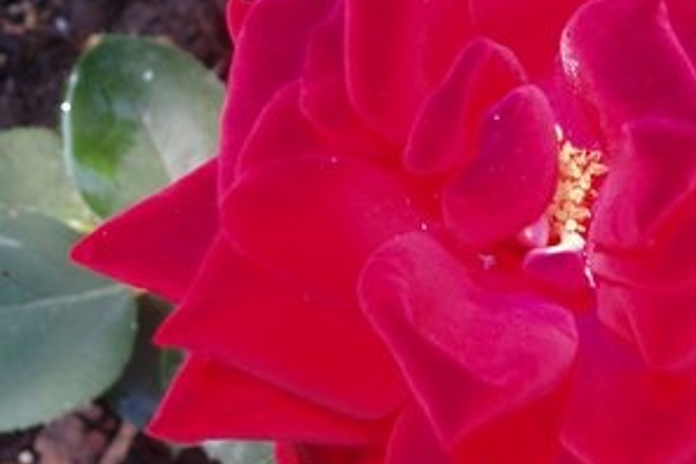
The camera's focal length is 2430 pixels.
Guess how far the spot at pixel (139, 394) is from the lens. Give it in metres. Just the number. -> 0.412
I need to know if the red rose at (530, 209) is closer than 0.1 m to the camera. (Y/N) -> N
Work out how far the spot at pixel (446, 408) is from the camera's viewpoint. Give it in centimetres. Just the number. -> 27.8
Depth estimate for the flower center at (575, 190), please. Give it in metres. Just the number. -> 0.316
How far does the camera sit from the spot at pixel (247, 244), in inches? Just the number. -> 11.1
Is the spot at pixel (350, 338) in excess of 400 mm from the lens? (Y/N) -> N
